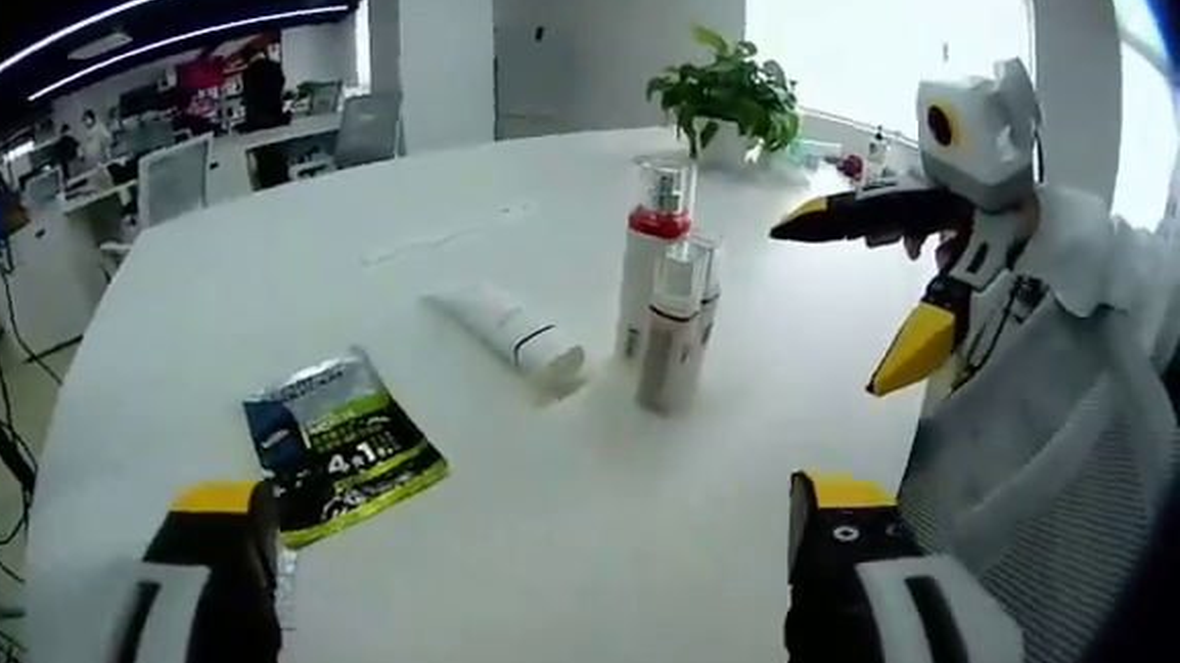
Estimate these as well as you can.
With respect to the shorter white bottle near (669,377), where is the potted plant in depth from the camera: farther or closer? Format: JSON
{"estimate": "farther"}

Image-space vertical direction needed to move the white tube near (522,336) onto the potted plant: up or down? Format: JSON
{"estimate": "up"}

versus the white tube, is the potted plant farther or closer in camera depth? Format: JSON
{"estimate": "farther"}

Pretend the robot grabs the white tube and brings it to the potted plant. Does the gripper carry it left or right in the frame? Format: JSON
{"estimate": "right"}

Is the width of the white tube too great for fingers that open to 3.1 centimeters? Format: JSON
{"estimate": true}

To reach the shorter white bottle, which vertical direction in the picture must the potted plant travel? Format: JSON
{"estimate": "down"}

